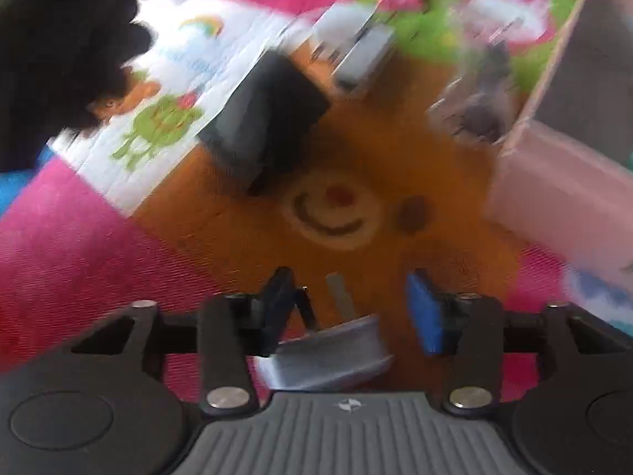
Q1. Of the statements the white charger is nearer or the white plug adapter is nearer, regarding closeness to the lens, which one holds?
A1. the white plug adapter is nearer

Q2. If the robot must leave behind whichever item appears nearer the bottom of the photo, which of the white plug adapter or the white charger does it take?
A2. the white charger

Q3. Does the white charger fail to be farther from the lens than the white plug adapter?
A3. no

